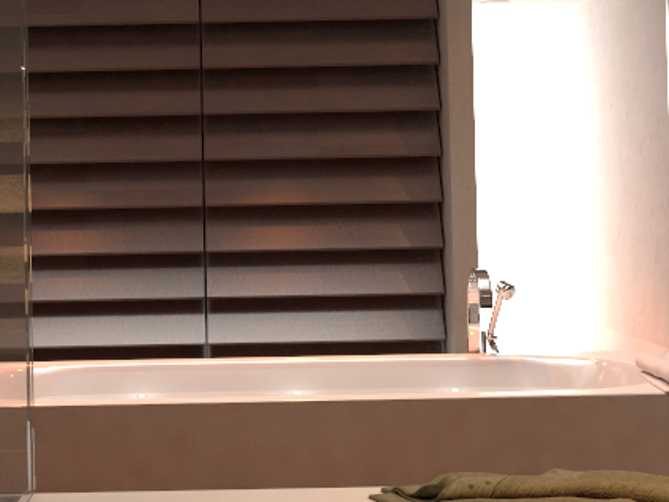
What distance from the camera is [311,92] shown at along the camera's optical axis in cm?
578

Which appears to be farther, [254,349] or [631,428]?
[254,349]

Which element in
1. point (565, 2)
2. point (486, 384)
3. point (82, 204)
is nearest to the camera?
point (486, 384)

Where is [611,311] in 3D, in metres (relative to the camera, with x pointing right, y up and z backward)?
(1.20, -0.26, -6.26)

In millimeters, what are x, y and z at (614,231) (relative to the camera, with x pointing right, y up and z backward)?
(1212, 91, -6242)

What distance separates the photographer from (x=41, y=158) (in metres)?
5.66

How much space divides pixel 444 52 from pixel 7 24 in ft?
13.8

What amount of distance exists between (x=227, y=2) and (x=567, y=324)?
2035 mm

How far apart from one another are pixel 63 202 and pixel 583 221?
7.40 feet

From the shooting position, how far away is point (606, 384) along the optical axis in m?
4.07

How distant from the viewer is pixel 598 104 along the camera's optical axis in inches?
245

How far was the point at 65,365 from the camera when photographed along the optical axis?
4.11 metres

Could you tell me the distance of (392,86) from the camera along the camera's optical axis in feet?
19.1

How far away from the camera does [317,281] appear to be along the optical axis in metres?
5.80

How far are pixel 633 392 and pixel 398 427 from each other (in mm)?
570

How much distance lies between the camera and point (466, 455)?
3.40 metres

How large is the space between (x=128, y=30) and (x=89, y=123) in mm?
423

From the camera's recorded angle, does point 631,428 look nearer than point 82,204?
Yes

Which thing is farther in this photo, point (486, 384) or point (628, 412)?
point (486, 384)

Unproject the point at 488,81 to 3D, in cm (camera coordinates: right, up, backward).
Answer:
(67, 74, -617)

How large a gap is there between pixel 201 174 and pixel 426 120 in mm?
966

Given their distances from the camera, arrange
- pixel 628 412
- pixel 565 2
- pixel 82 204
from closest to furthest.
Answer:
pixel 628 412 → pixel 82 204 → pixel 565 2

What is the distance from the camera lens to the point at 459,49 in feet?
18.4
